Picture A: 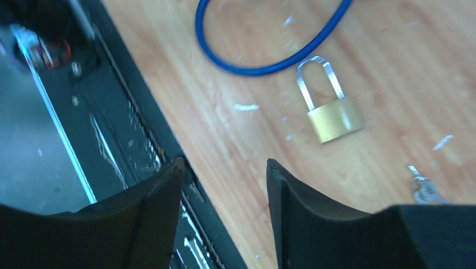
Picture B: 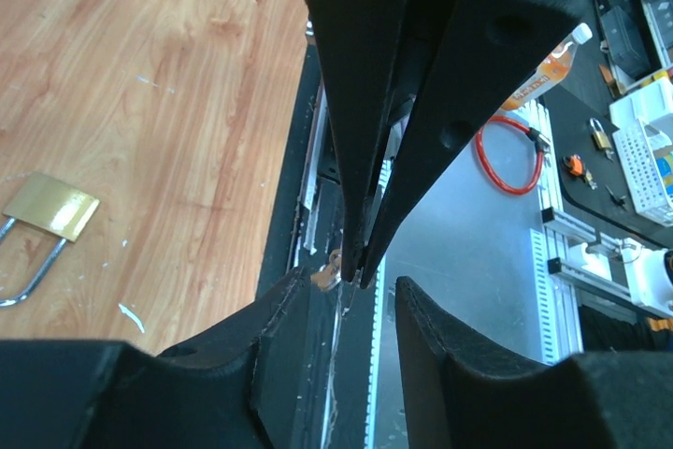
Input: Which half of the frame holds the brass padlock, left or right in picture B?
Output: Left.
